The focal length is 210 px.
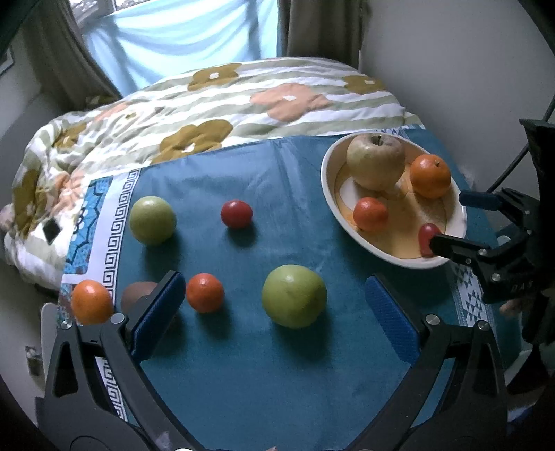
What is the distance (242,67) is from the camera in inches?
34.75

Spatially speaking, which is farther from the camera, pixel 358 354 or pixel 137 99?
pixel 137 99

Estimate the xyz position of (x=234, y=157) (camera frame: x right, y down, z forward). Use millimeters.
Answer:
(-59, -79, 294)

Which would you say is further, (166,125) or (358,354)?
(166,125)

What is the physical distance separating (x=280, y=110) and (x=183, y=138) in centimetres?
34.2

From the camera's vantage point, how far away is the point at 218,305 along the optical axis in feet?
0.563

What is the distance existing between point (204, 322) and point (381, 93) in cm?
94.6

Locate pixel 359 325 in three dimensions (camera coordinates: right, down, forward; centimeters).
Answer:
(7.8, 10.6, 16.8)

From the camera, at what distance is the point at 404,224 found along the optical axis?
0.219m

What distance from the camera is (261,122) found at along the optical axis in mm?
644

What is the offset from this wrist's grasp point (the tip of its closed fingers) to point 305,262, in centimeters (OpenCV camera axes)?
(2.9, 1.5, 7.6)

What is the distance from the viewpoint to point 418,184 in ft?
0.730

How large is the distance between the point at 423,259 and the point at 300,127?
0.565 metres

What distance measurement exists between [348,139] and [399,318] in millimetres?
239

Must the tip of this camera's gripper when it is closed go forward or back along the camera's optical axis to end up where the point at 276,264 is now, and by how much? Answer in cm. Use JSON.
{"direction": "forward", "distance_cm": 7.7}

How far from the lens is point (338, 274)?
0.648ft

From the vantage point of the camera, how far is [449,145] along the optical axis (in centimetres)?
65.6

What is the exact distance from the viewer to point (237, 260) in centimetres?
21.1

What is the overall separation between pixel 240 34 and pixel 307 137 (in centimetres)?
129.1

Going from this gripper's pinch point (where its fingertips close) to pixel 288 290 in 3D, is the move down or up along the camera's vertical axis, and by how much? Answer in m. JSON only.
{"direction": "down", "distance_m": 0.022}

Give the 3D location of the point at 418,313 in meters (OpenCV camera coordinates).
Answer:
(0.059, 0.042, 0.067)

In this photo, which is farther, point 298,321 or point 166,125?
point 166,125

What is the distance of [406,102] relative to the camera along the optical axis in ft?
2.776

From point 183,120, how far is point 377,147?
2.352 ft

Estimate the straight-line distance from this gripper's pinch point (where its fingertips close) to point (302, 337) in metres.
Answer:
0.089

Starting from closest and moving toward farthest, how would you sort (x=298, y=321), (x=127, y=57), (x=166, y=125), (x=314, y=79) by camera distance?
(x=298, y=321) → (x=166, y=125) → (x=314, y=79) → (x=127, y=57)

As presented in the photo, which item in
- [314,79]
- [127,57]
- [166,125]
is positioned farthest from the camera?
[127,57]
